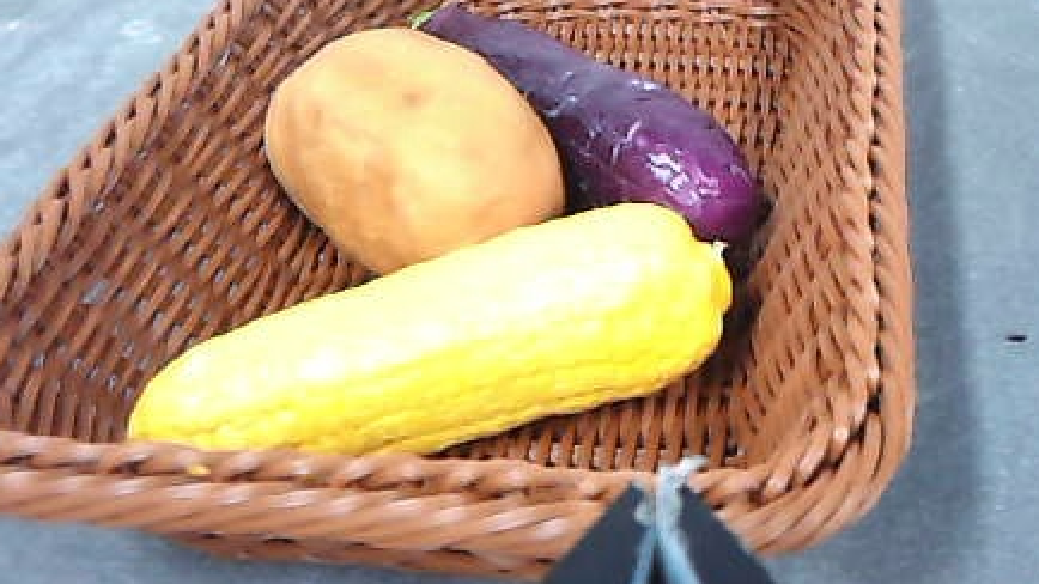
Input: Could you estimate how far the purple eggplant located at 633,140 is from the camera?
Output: 0.268 metres
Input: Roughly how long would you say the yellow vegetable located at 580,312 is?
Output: 0.129 metres
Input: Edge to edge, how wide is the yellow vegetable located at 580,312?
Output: 0.039 metres
